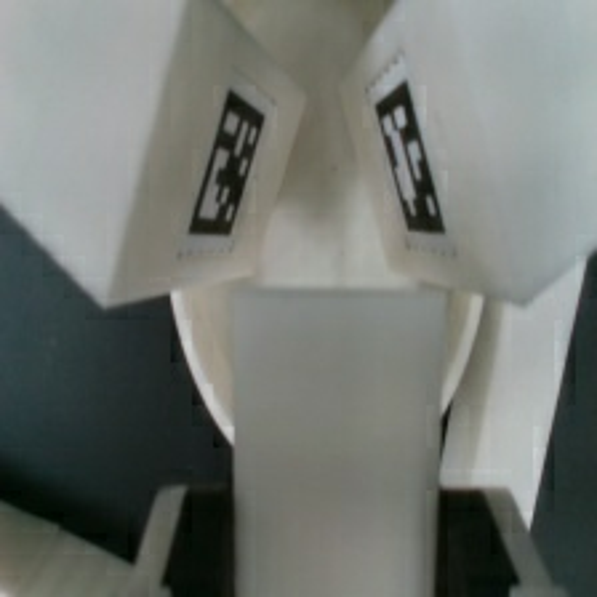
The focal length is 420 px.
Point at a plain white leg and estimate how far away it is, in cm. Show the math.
Pixel: (334, 374)
Opposite edges: (235, 442), (438, 442)
Span in the image = 438 - 235 = 203 px
True span ≈ 3.6 cm
Distance = focal length × true span / span in the image = 420 × 3.6 / 203 = 7.4 cm
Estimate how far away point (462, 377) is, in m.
0.134
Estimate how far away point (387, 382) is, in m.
0.074
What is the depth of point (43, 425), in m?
0.180
